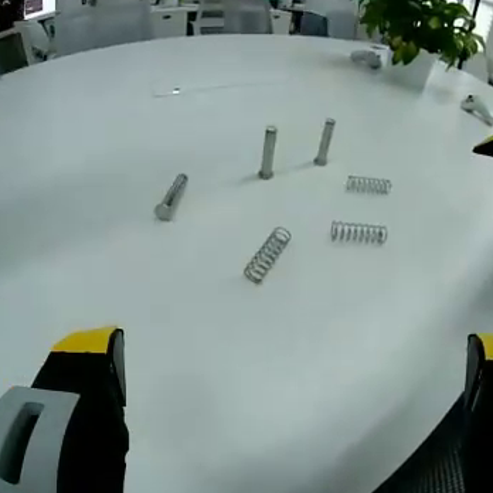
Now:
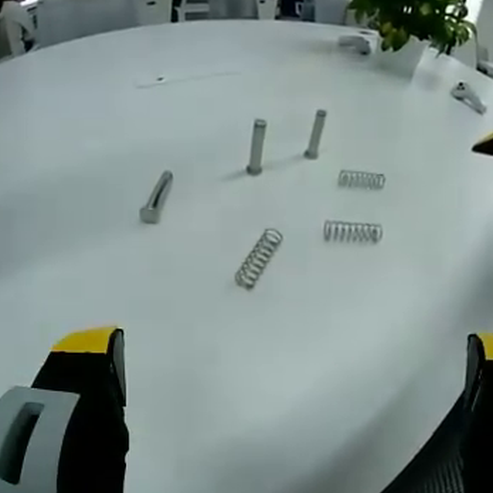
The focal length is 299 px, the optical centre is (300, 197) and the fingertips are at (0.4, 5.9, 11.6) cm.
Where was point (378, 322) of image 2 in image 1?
[382, 318]
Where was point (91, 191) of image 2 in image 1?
[106, 192]
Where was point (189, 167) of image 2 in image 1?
[202, 171]
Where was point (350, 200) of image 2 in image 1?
[357, 204]
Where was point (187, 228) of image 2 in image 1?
[199, 228]
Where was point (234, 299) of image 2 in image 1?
[242, 294]
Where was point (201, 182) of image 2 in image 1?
[214, 185]
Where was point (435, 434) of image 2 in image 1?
[433, 434]
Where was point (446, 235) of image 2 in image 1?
[452, 239]
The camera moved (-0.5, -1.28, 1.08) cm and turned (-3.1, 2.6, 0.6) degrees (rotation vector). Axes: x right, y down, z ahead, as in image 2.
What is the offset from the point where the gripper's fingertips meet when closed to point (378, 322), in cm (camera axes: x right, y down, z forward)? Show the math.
In image 1: (382, 318)
Lens distortion: significant, but it mostly cancels in the depth
Corrected for the turn = (382, 318) rotated by (3.1, -2.6, -0.6) degrees = (367, 298)
Disparity in y = 298 - 322 = -24 px
Pixels from centre = 298 - 197 = 101 px
Depth = (focal length * move down - pixels from centre * move ahead) / disparity = (299 * (-1.28) - 101 * 1.08) / (-24) = (-382.72 - 109.08) / (-24) = -491.8 / (-24) = 20.5 cm
Right of the camera ~ 5.9 cm
Down from the camera ~ 9.4 cm
Offset = (right, down, depth) - fingertips = (5.9, 9.4, 20.5) - (0.4, 5.9, 11.6) = (5.5, 3.5, 8.9) cm
Between the fingers? no
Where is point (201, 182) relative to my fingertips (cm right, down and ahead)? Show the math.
In image 1: (214, 185)
Lens distortion: small
Corrected for the turn = (214, 185) rotated by (3.1, -2.6, -0.6) degrees = (199, 169)
Disparity in y = 169 - 182 = -13 px
Pixels from centre = 169 - 197 = -28 px
Depth = (focal length * move down - pixels from centre * move ahead) / disparity = (299 * (-1.28) - (-28) * 1.08) / (-13) = (-382.72 - (-30.24)) / (-13) = -352.48 / (-13) = 27.1 cm
Right of the camera ~ -9.4 cm
Down from the camera ~ -1.4 cm
Offset = (right, down, depth) - fingertips = (-9.4, -1.4, 27.1) - (0.4, 5.9, 11.6) = (-9.8, -7.3, 15.5) cm
Between the fingers? no
